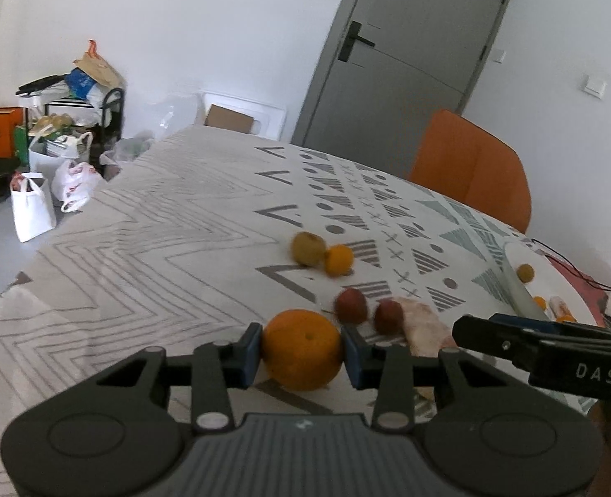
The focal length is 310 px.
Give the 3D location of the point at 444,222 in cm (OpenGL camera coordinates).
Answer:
(20.4, 4.0, -42.1)

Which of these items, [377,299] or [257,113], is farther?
[257,113]

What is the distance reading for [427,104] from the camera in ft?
5.044

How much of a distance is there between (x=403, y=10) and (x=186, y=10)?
1121mm

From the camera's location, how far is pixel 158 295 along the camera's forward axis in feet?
0.569

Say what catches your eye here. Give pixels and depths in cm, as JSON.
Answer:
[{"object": "patterned tablecloth", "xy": [161, 250], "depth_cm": 20.3}]

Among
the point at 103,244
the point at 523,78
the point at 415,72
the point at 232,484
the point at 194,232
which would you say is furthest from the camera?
the point at 415,72

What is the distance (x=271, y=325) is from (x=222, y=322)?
50 millimetres

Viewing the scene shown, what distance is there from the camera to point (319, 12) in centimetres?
122.4

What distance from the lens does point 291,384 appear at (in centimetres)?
13.0

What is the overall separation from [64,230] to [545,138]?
1509 millimetres

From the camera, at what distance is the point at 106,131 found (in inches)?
52.06

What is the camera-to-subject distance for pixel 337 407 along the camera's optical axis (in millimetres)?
155

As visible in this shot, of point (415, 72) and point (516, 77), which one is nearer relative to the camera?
point (516, 77)

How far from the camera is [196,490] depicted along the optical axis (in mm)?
37

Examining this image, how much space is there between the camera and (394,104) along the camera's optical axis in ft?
5.050

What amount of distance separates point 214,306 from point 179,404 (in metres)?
0.068

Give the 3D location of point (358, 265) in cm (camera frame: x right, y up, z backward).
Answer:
(4.6, -1.5, -26.7)
